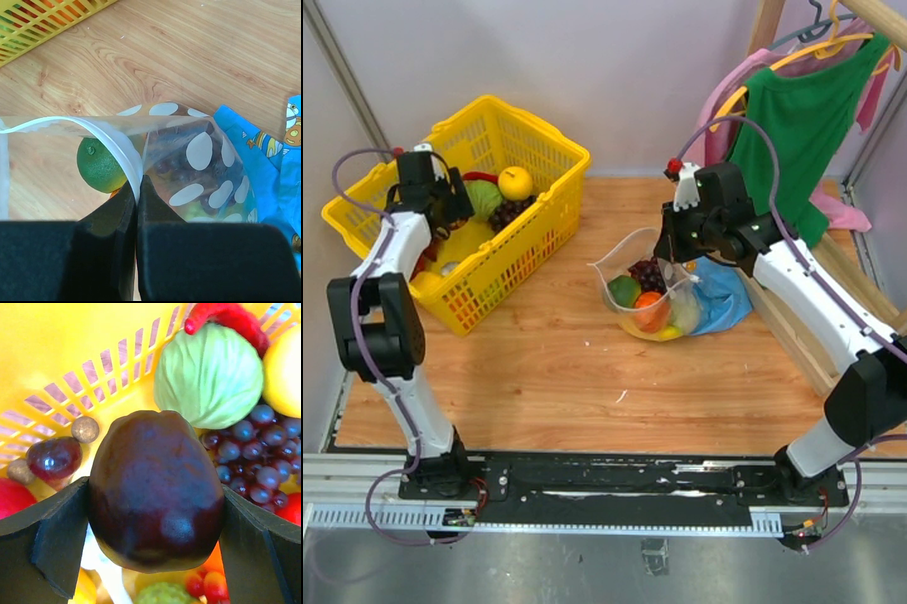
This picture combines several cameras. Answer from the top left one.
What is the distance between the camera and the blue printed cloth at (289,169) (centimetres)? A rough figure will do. ~28cm.
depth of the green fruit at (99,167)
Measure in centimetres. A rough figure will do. ~23cm.
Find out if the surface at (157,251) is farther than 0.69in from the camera Yes.
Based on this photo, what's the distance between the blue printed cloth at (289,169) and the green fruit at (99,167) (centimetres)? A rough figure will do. ~22cm.
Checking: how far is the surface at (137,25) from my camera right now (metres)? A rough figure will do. ~0.37m.
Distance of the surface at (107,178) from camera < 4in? No.
